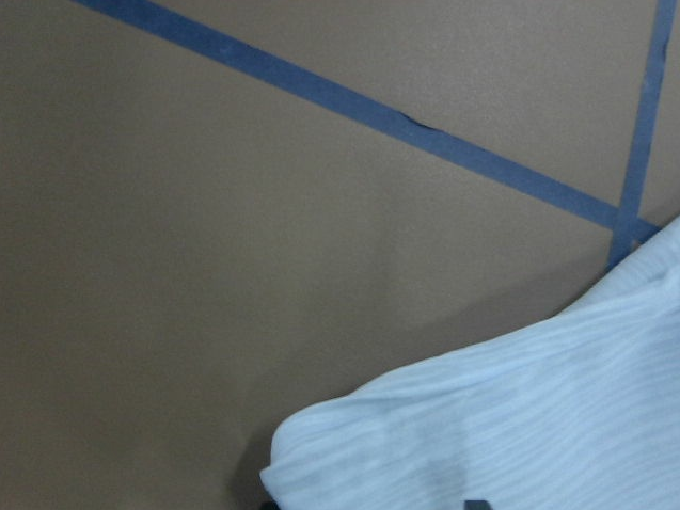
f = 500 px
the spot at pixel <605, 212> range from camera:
19.5 centimeters
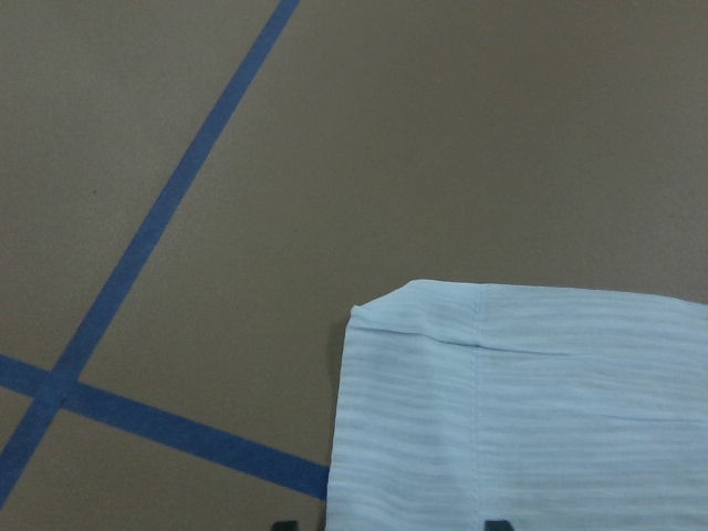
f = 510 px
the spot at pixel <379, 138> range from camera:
23.9 centimeters
